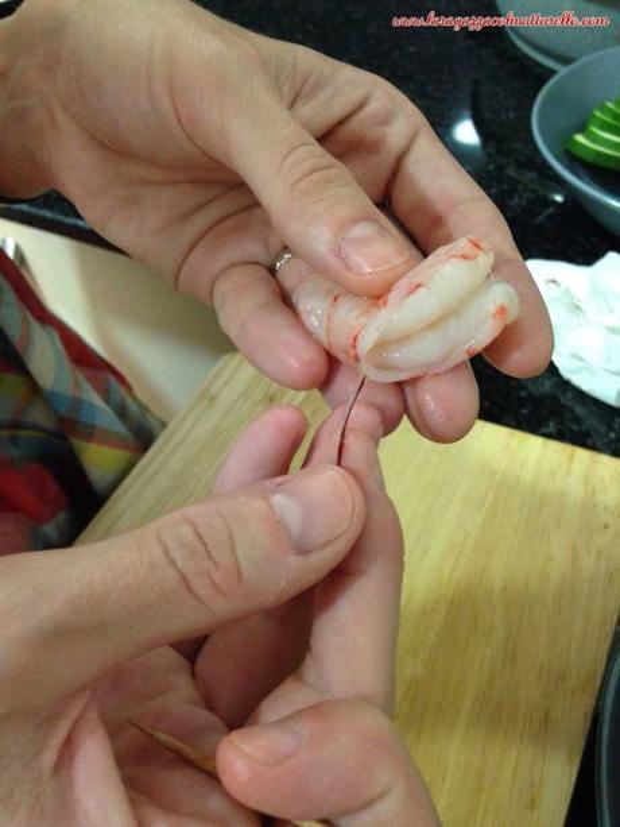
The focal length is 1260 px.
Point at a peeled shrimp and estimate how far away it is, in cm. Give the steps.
Position in the image: (410, 315)
Opposite edges: (307, 325), (518, 301)
Size in pixels = sqrt((518 - 307)^2 + (325 - 301)^2) = 212 px
Physical size: about 5.5 cm
Distance from the camera = focal length * physical size / size in pixels = 1260 * 5.5 / 212 = 32.7 cm
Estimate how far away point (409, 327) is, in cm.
32.2
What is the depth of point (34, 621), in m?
0.25
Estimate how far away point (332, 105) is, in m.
0.40
